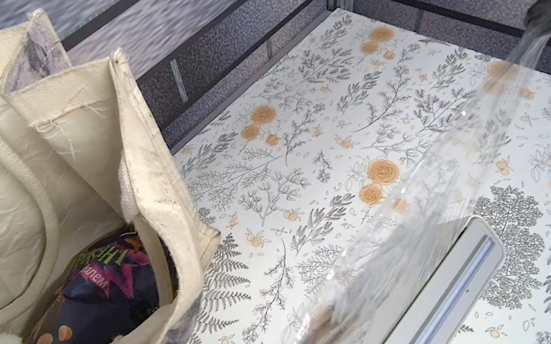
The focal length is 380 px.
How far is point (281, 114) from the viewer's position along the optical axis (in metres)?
0.623

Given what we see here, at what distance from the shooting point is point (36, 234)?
1.178 feet

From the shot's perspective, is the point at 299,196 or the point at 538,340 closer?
the point at 538,340

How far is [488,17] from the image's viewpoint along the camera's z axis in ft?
2.318

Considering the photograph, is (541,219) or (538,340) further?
(541,219)

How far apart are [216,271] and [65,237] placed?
0.180 m

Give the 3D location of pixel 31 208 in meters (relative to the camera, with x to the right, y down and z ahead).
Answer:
(-0.239, 0.033, 0.335)

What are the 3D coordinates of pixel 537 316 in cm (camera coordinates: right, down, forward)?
(26.1, 14.0, 41.4)

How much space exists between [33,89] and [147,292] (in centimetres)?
20.9

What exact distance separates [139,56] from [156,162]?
341mm

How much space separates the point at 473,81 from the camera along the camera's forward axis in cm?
63.9

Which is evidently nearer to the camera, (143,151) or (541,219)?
(143,151)

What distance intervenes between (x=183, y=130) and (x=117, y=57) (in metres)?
0.405

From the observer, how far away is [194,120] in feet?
2.098

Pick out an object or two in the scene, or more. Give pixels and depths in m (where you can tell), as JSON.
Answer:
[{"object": "plastic wrap", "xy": [402, 242]}, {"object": "dark packet", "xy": [100, 290], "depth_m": 0.327}]

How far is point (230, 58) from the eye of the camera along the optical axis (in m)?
0.658

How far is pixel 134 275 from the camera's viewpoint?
349 mm

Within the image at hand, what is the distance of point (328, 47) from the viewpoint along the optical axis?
0.717 metres
